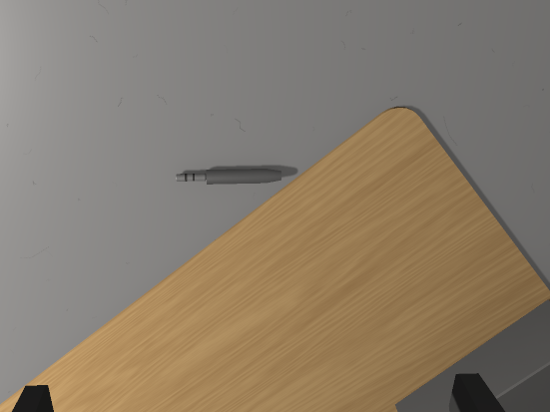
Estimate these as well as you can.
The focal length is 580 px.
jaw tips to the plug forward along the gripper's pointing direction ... 6 inches
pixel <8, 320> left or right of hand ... Left
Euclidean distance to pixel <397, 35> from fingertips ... 7 inches
